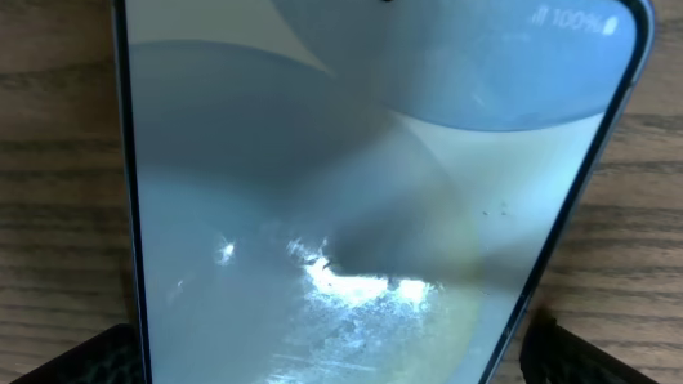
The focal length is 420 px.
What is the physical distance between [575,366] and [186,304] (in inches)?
2.96

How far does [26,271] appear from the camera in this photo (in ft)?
0.289

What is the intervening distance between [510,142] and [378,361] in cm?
5.3

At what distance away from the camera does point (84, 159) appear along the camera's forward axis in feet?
0.250

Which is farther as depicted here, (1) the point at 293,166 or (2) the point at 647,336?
(2) the point at 647,336

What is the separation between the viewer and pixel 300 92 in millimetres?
65

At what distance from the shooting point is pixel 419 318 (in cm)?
8.5

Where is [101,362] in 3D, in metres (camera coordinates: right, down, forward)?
(-0.046, 0.033, 0.077)

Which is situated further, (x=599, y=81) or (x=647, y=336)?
(x=647, y=336)

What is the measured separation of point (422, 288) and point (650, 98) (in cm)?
5.1

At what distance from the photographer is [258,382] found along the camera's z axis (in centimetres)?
9.3

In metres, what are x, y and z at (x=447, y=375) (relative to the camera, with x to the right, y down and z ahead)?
(0.023, 0.040, 0.092)

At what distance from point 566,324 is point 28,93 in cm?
11.7

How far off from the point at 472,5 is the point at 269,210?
0.150 feet

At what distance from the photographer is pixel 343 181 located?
0.072 metres

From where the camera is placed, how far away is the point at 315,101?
66mm

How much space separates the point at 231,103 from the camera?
2.62 inches

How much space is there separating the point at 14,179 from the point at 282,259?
54 mm

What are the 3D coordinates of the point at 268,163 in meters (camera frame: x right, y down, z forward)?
(-0.012, -0.005, 0.071)

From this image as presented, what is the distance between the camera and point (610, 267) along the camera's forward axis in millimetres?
87
